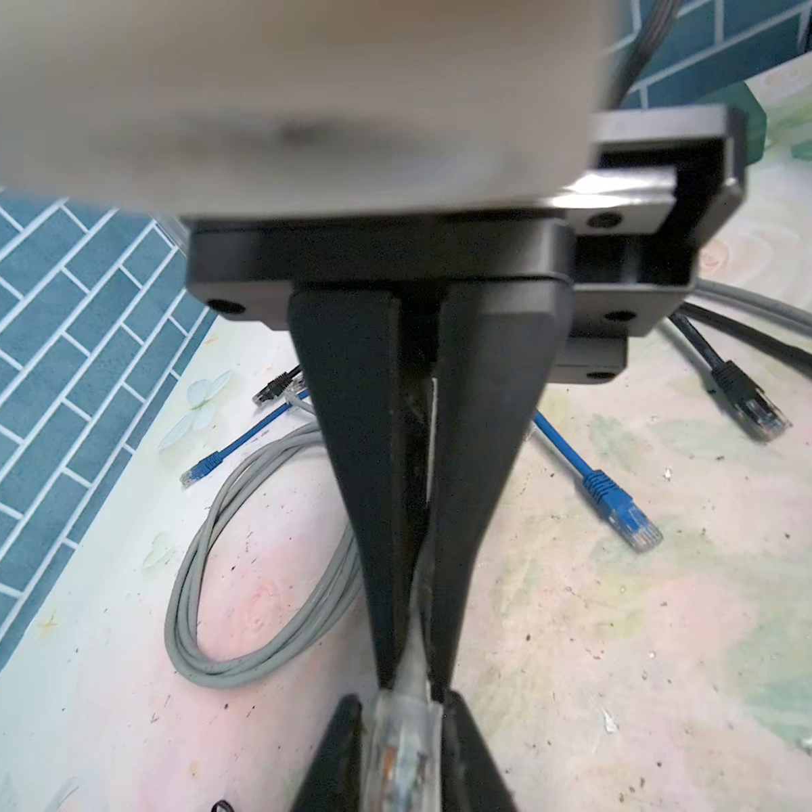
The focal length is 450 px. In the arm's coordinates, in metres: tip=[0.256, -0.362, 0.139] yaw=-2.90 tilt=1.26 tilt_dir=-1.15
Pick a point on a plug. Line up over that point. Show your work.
Plug: at (400, 752)
Going straight down, the gripper lands at: (391, 708)
Offset right in the picture ≈ 0.007 m
Offset up in the picture ≈ -0.009 m
Picture right, in the arm's axes = (cos(yaw), sin(yaw)) = (cos(-2.90), sin(-2.90)) = (-0.971, -0.239)
Picture up, in the arm's axes = (-sin(yaw), cos(yaw)) = (0.239, -0.971)
Move = offset right × picture right + offset up × picture up = 0.007 × (-0.971, -0.239) + (-0.009) × (0.239, -0.971) = (-0.009, 0.007) m
New position = tip + move = (0.256, -0.362) + (-0.009, 0.007) = (0.247, -0.355) m
Length of the move = √((-0.009)² + 0.007²) = 0.011 m
Lined up already (within 0.02 m)? 0.011 < 0.02, so yes
